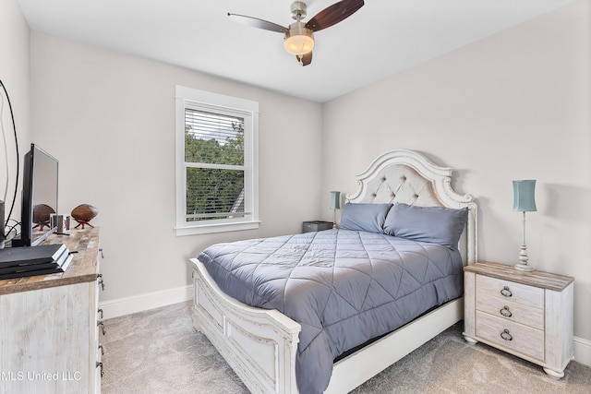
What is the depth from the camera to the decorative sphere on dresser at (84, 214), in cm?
223.4
